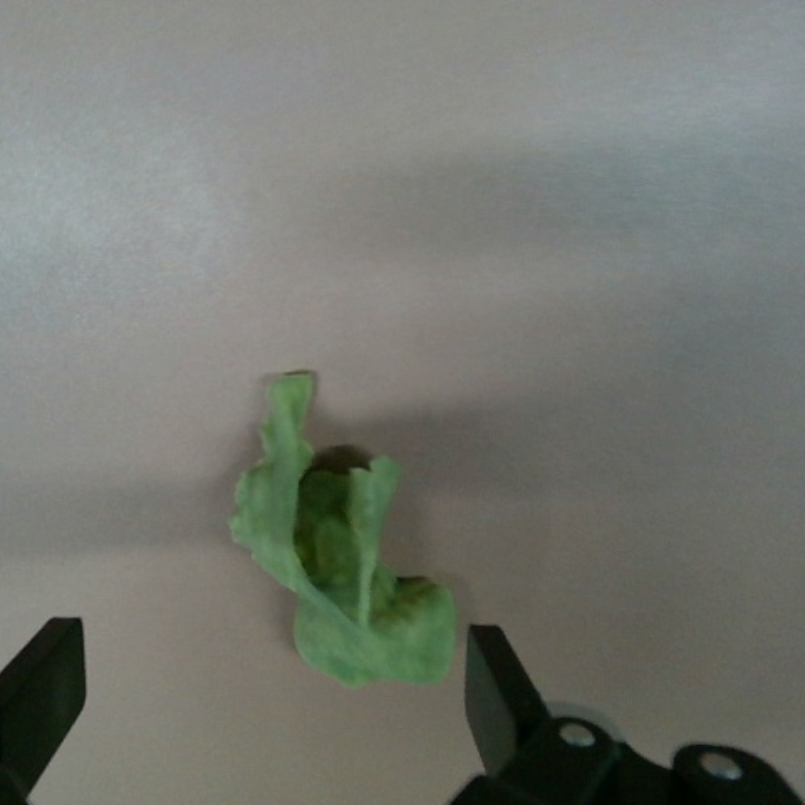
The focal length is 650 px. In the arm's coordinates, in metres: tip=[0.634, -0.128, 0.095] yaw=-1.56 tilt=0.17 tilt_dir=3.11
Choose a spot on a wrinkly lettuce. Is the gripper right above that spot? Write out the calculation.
Wrinkly lettuce: at (369, 624)
Going straight down, the gripper lands at: (289, 537)
Gap right in the image ≈ 0.028 m
Gap up in the image ≈ -0.032 m
Image right, in the arm's axes = (cos(yaw), sin(yaw)) = (cos(-1.56), sin(-1.56)) = (0.011, -1.000)
Image up, in the arm's axes = (-sin(yaw), cos(yaw)) = (1.000, 0.011)
Move = gap right · image right + gap up · image up = 0.028 · (0.011, -1.000) + (-0.032) · (1.000, 0.011) = (-0.032, -0.028) m
Target = tip + move = (0.634, -0.128) + (-0.032, -0.028) = (0.602, -0.156) m
Distance to move = √((-0.032)² + (-0.028)²) = 0.043 m
Lined up (within 0.02 m)? 0.043 ≥ 0.02, so no
